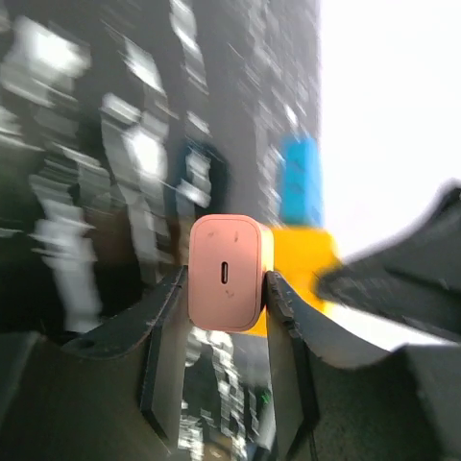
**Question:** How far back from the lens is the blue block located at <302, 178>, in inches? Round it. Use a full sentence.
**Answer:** The blue block located at <302, 178> has a depth from the camera of 8 in.

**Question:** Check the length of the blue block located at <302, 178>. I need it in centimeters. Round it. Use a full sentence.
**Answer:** The maximum extent of the blue block located at <302, 178> is roughly 5 cm.

